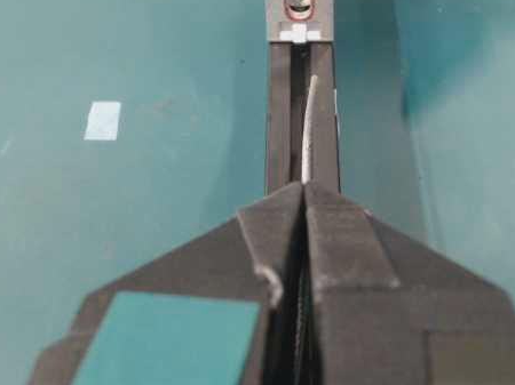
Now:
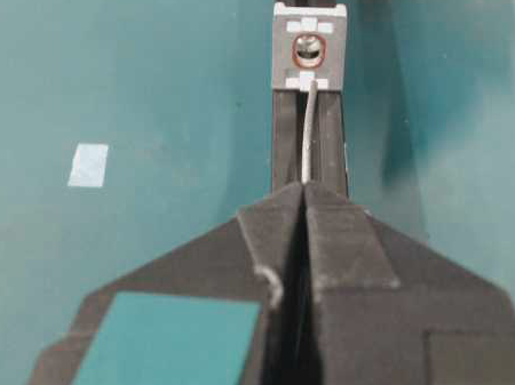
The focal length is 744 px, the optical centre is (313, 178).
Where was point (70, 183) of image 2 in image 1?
[86, 137]
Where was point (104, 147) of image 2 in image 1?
[117, 104]
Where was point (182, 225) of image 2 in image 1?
[189, 175]
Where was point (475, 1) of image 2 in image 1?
out of view
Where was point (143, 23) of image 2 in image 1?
out of view
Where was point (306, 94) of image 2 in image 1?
[301, 46]
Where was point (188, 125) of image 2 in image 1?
[196, 81]
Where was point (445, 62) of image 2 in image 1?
[447, 13]
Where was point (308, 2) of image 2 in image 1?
out of view
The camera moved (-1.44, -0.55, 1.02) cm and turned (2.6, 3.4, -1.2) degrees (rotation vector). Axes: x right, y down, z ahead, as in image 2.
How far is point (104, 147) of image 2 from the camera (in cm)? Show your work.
Same point in image 1: (117, 104)
Lens distortion: small
Corrected for the turn = (117, 104) rotated by (-2.6, -3.4, 1.2) degrees = (71, 132)
Parallax in x = 71 − 104 = -33 px
Pixels from centre = 71 − 313 = -242 px
Depth = (focal length × move right − pixels from centre × move ahead) / parallax = (744 × (-1.44) − (-242) × 1.02) / (-33) = (-1071.36 − (-246.84)) / (-33) = -824.52 / (-33) = 25.0 cm
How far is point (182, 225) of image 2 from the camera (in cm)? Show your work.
Same point in image 1: (189, 175)
Lens distortion: small
Corrected for the turn = (189, 175) rotated by (-2.6, -3.4, 1.2) degrees = (143, 206)
Parallax in x = 143 − 182 = -39 px
Pixels from centre = 143 − 313 = -170 px
Depth = (focal length × move right − pixels from centre × move ahead) / parallax = (744 × (-1.44) − (-170) × 1.02) / (-39) = (-1071.36 − (-173.4)) / (-39) = -897.96 / (-39) = 23.0 cm
